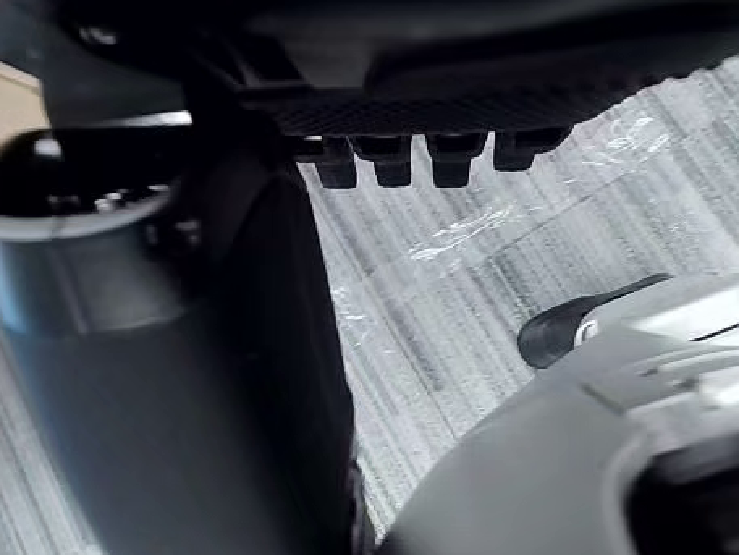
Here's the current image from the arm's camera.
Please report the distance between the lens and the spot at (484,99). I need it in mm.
61 millimetres
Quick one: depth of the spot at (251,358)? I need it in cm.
5.4 centimetres
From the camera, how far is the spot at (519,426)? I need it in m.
0.116 metres
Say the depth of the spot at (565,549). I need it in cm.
7.6 centimetres
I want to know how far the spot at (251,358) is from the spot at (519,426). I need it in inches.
3.3 inches
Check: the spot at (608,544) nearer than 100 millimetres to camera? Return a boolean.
true
